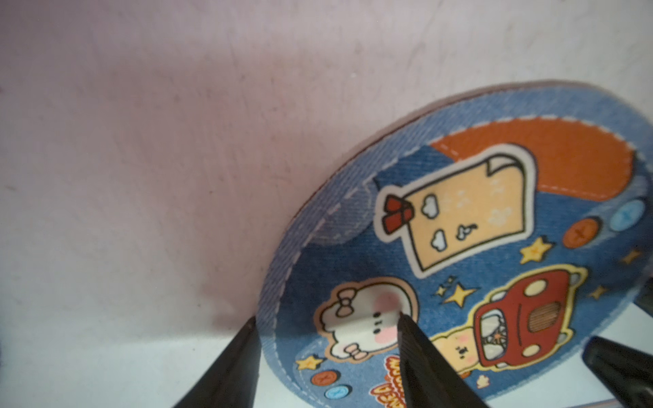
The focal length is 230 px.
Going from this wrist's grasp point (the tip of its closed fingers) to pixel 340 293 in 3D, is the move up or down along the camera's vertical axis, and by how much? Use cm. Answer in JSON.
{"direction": "up", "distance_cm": 1.8}

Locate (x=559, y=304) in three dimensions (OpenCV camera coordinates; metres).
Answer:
(0.109, 0.045, 0.106)

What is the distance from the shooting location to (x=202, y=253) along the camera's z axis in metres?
0.074

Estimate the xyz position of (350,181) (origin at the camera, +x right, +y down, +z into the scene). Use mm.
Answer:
(7, -6, 67)

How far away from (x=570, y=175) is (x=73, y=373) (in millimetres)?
197

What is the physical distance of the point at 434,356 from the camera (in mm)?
69

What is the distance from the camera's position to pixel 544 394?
0.497 feet

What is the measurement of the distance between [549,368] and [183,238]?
0.673 ft

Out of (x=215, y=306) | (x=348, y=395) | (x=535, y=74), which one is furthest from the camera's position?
(x=348, y=395)

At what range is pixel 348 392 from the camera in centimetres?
11.9

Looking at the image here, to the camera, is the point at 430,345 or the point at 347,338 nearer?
the point at 430,345

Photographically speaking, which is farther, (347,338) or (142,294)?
(347,338)

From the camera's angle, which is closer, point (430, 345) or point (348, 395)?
point (430, 345)

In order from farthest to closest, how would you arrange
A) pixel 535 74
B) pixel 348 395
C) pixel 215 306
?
pixel 348 395 → pixel 215 306 → pixel 535 74

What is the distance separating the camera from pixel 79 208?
63 millimetres

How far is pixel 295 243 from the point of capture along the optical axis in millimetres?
74

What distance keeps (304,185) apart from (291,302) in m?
0.044

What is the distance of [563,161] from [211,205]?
0.361 feet

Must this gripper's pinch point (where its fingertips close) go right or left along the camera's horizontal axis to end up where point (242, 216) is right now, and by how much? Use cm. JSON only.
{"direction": "left", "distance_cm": 2.6}

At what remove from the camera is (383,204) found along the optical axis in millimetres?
72

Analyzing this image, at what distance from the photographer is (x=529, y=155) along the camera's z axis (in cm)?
7.0

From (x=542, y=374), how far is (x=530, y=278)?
0.305 ft

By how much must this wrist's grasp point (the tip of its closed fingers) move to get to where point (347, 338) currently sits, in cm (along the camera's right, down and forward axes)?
(0.9, 0.5, 0.3)

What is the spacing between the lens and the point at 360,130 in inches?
2.45

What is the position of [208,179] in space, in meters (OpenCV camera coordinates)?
(-0.033, -0.006, 0.064)

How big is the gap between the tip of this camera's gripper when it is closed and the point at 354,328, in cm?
1.2

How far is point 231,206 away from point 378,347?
8.9cm
